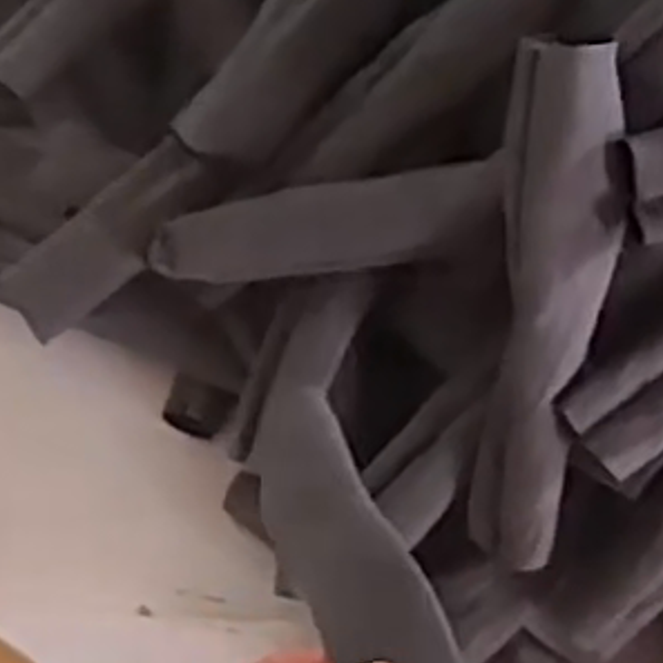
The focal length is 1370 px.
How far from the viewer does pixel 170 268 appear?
21.99 inches

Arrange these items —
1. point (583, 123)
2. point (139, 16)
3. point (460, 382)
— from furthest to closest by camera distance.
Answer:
point (139, 16), point (460, 382), point (583, 123)

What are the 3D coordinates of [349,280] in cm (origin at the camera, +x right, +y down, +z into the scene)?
(0.7, -2.0, 54.3)

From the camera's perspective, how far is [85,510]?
1.876ft

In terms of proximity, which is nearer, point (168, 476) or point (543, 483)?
point (543, 483)

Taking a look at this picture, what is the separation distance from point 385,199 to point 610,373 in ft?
0.34

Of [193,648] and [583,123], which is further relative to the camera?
[193,648]

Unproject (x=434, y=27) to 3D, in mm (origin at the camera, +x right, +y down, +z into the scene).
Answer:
(37, -113, 525)

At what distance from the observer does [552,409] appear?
491 millimetres

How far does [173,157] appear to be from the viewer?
586 mm

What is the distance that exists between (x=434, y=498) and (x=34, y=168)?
0.747 feet

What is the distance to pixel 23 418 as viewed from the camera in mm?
588

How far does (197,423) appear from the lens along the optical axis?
0.58 metres

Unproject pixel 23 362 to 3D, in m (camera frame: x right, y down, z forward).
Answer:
(-0.136, 0.014, 0.598)

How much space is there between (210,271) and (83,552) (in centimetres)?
13.0

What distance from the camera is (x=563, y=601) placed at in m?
0.54

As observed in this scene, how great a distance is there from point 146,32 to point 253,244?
0.14m

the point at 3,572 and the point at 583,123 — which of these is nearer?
the point at 583,123

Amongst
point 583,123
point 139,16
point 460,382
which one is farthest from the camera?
point 139,16

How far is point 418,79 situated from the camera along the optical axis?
53.3cm

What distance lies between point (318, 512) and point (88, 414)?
185mm

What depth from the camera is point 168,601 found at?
0.55 meters

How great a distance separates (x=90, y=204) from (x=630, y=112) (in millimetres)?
230
